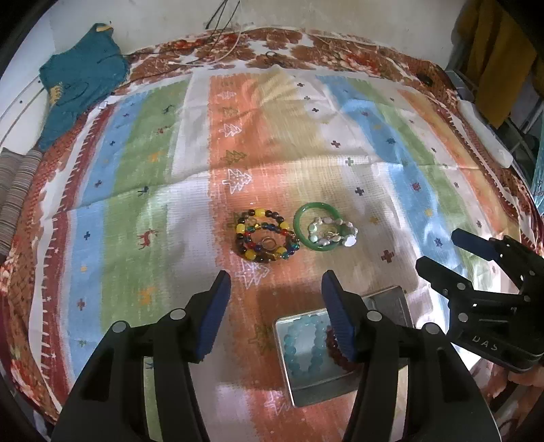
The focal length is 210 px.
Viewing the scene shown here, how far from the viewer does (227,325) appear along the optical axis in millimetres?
214

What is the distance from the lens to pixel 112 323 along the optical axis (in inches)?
7.52

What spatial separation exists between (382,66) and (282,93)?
59.5 centimetres

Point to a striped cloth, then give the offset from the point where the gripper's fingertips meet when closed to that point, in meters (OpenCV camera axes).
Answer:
(189, 143), offset (-0.157, -0.183, 0.210)

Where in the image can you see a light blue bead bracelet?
(304, 343)

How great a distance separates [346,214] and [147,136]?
41.0cm

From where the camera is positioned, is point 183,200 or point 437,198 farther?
point 437,198

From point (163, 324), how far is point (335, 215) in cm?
27.1

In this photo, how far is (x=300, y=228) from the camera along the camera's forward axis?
0.945ft

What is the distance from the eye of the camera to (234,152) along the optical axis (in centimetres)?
34.1

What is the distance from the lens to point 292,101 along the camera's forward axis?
0.424 m

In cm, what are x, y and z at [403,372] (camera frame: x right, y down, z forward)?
(17.1, 19.8, 18.7)

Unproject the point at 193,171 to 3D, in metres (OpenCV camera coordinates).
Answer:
(-0.133, -0.086, 0.313)

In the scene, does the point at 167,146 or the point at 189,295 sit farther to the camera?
the point at 167,146

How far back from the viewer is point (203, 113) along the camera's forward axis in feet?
1.247

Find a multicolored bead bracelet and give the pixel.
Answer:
(265,239)

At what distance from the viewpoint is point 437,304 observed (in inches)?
9.24

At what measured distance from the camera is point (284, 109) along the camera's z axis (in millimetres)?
407

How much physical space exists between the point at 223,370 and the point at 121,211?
0.273 meters

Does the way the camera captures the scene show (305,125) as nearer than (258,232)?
No

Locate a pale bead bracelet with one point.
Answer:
[331,233]
